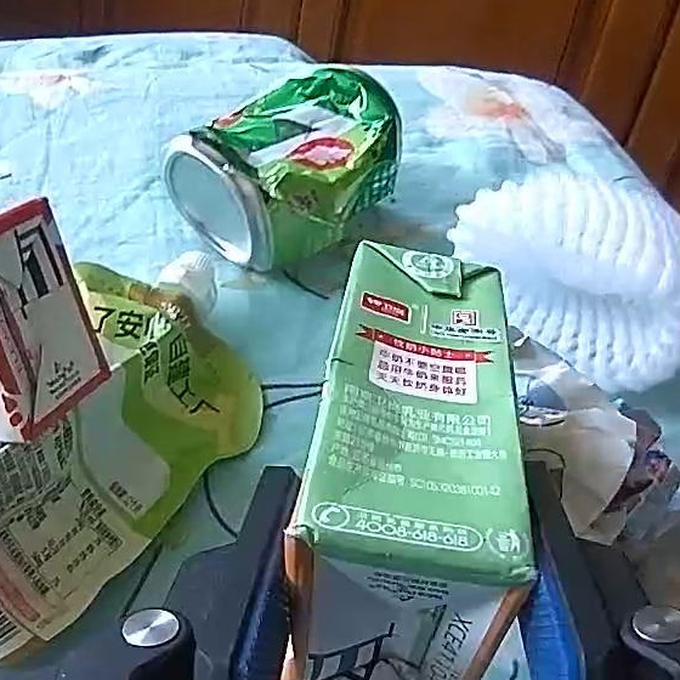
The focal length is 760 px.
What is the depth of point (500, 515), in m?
0.101
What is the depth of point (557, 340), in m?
0.234
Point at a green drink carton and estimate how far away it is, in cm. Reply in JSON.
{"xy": [409, 551], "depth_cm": 9.3}
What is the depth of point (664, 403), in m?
0.247
